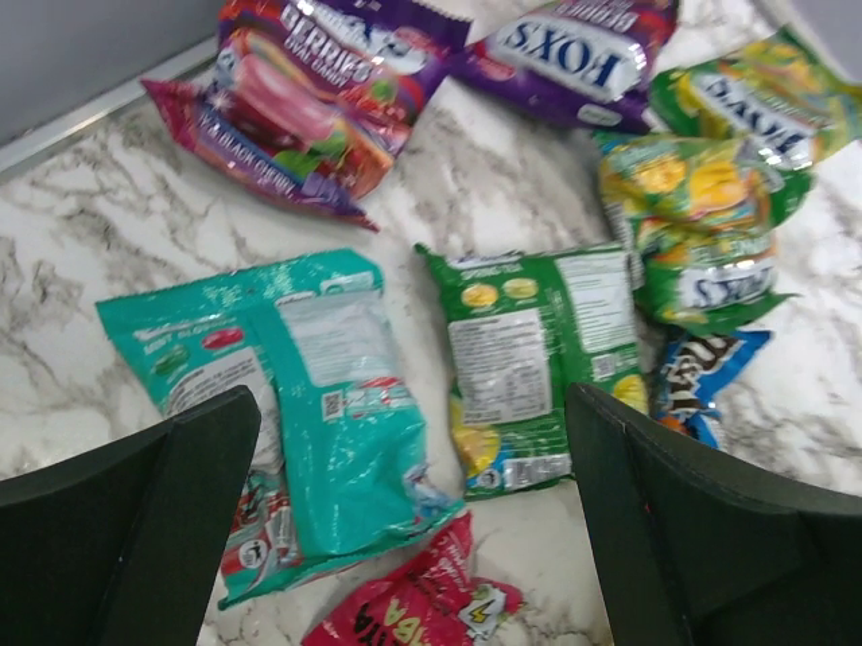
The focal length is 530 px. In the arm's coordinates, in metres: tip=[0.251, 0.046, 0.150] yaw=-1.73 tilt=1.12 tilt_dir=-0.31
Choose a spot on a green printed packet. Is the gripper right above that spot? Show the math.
Green printed packet: at (532, 357)
Going straight down, the gripper lands at: (354, 418)
Offset right in the picture ≈ 0.095 m
Offset up in the picture ≈ 0.033 m
Picture right, in the arm's axes = (cos(yaw), sin(yaw)) = (cos(-1.73), sin(-1.73)) = (-0.159, -0.987)
Picture up, in the arm's axes = (-sin(yaw), cos(yaw)) = (0.987, -0.159)
Move = offset right × picture right + offset up × picture up = 0.095 × (-0.159, -0.987) + 0.033 × (0.987, -0.159) = (0.017, -0.099) m
New position = tip + move = (0.251, 0.046) + (0.017, -0.099) = (0.268, -0.053) m
Length of the move = √(0.017² + (-0.099)²) = 0.100 m
Lined up (within 0.02 m)? 0.100 ≥ 0.02, so no
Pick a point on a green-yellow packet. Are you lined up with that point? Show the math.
Green-yellow packet: at (701, 229)
Going straight down, the gripper lands at: (354, 418)
Offset right in the picture ≈ 0.213 m
Offset up in the picture ≈ 0.118 m
Picture right, in the arm's axes = (cos(yaw), sin(yaw)) = (cos(-1.73), sin(-1.73)) = (-0.159, -0.987)
Picture up, in the arm's axes = (-sin(yaw), cos(yaw)) = (0.987, -0.159)
Move = offset right × picture right + offset up × picture up = 0.213 × (-0.159, -0.987) + 0.118 × (0.987, -0.159) = (0.083, -0.229) m
New position = tip + move = (0.251, 0.046) + (0.083, -0.229) = (0.334, -0.183) m
Length of the move = √(0.083² + (-0.229)²) = 0.244 m
Lined up (within 0.02 m)? 0.244 ≥ 0.02, so no
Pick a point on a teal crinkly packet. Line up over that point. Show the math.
Teal crinkly packet: at (323, 404)
Going straight down, the gripper lands at: (354, 418)
Offset right in the picture ≈ -0.014 m
Offset up in the picture ≈ 0.006 m
Picture right, in the arm's axes = (cos(yaw), sin(yaw)) = (cos(-1.73), sin(-1.73)) = (-0.159, -0.987)
Picture up, in the arm's axes = (-sin(yaw), cos(yaw)) = (0.987, -0.159)
Move = offset right × picture right + offset up × picture up = -0.014 × (-0.159, -0.987) + 0.006 × (0.987, -0.159) = (0.008, 0.013) m
New position = tip + move = (0.251, 0.046) + (0.008, 0.013) = (0.259, 0.059) m
Length of the move = √(0.008² + 0.013²) = 0.015 m
Lined up already (within 0.02 m)? 0.015 < 0.02, so yes
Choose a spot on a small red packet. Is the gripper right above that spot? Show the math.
Small red packet: at (418, 606)
Going straight down, the gripper lands at: (354, 418)
Offset right in the picture ≈ 0.035 m
Offset up in the picture ≈ -0.087 m
Picture right, in the arm's axes = (cos(yaw), sin(yaw)) = (cos(-1.73), sin(-1.73)) = (-0.159, -0.987)
Picture up, in the arm's axes = (-sin(yaw), cos(yaw)) = (0.987, -0.159)
Move = offset right × picture right + offset up × picture up = 0.035 × (-0.159, -0.987) + (-0.087) × (0.987, -0.159) = (-0.091, -0.021) m
New position = tip + move = (0.251, 0.046) + (-0.091, -0.021) = (0.160, 0.025) m
Length of the move = √((-0.091)² + (-0.021)²) = 0.093 m
Lined up (within 0.02 m)? 0.093 ≥ 0.02, so no
